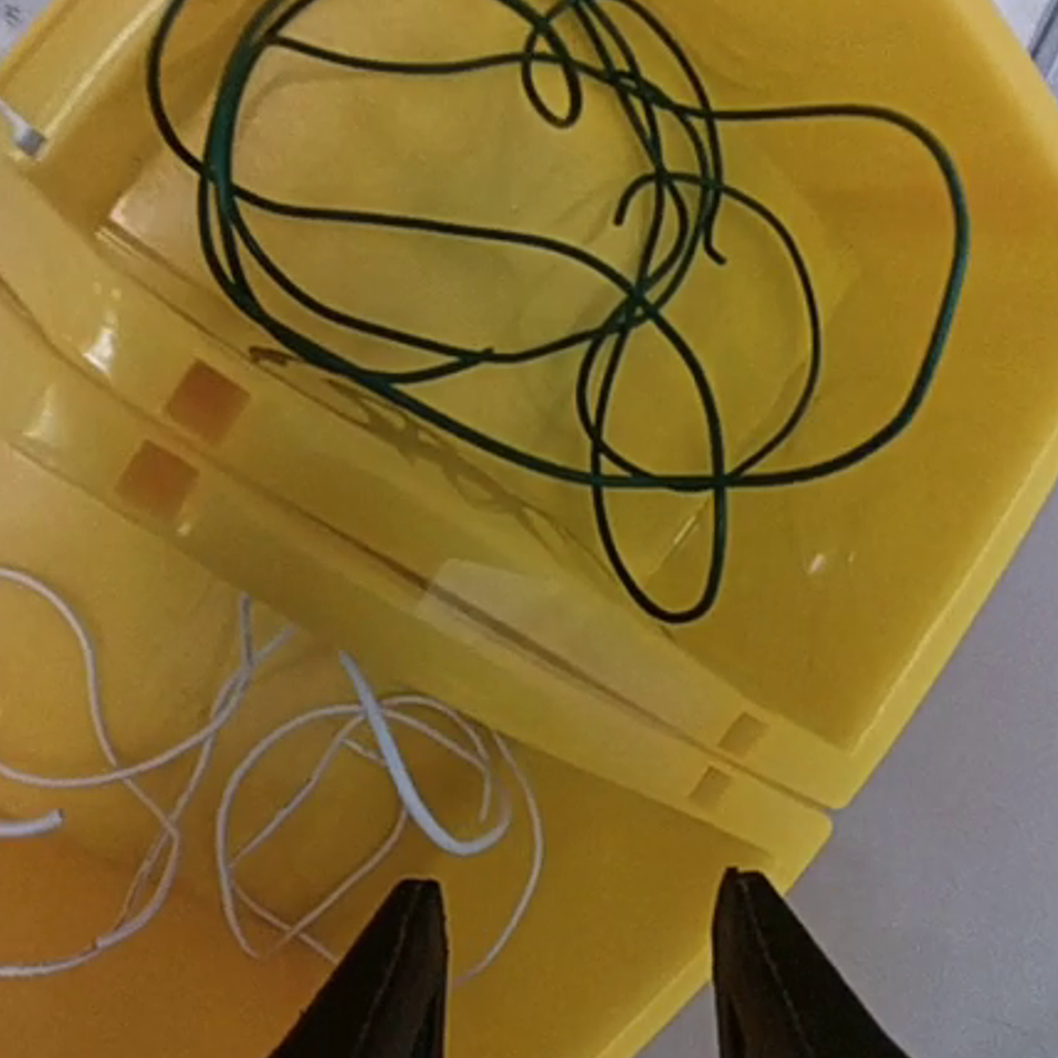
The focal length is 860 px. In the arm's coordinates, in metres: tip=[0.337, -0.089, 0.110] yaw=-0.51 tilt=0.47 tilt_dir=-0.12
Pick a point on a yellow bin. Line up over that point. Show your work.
Yellow bin: pixel (861, 572)
Going straight down, the gripper lands at: (385, 617)
Gap right in the image ≈ 0.073 m
Gap up in the image ≈ 0.018 m
Image right, in the arm's axes = (cos(yaw), sin(yaw)) = (cos(-0.51), sin(-0.51)) = (0.873, -0.488)
Image up, in the arm's axes = (-sin(yaw), cos(yaw)) = (0.488, 0.873)
Move = gap right * image right + gap up * image up = 0.073 * (0.873, -0.488) + 0.018 * (0.488, 0.873) = (0.073, -0.020) m
New position = tip + move = (0.337, -0.089) + (0.073, -0.020) = (0.410, -0.109) m
Distance to move = sqrt(0.073^2 + (-0.020)^2) = 0.076 m
Lined up before moving (within 0.02 m)? 0.076 >= 0.02, so no
